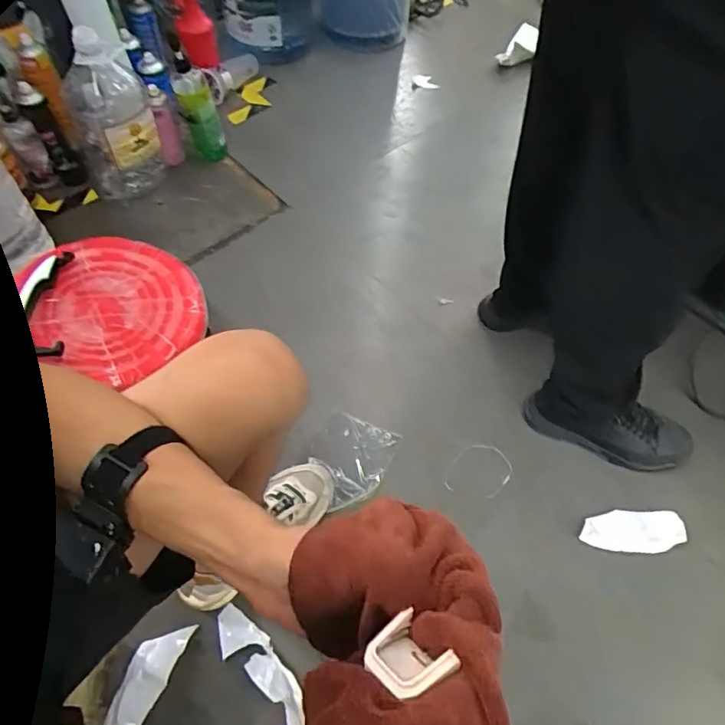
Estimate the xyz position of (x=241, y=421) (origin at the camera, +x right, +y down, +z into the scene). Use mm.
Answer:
(-101, 49, 445)

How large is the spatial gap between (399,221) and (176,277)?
0.567 metres

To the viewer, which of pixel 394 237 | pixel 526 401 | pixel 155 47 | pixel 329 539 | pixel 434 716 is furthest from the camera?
pixel 155 47

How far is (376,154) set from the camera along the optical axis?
145.5 cm

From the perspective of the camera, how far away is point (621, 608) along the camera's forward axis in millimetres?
799

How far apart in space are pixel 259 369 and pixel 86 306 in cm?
56.4

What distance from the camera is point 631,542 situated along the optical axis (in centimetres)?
85.7

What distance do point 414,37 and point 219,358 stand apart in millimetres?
1458

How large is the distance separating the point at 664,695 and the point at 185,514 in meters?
0.759

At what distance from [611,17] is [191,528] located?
0.669m

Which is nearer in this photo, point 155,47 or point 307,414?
point 307,414

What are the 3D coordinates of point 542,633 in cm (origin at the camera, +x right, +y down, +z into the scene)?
(26.4, 39.6, 78.2)

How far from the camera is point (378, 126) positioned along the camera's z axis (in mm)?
1441

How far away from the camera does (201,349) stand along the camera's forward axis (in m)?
0.432

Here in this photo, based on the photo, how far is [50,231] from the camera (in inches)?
45.92

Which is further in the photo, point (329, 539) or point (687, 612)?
point (687, 612)

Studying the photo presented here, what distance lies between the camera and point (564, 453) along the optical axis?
94.6cm

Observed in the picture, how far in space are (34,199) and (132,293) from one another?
502 mm

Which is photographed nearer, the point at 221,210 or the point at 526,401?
the point at 526,401

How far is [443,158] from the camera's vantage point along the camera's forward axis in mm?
1318

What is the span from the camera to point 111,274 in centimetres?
90.0

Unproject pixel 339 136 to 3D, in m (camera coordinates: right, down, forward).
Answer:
(-0.063, -0.608, 1.442)

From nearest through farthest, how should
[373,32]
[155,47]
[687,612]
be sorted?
[687,612], [155,47], [373,32]
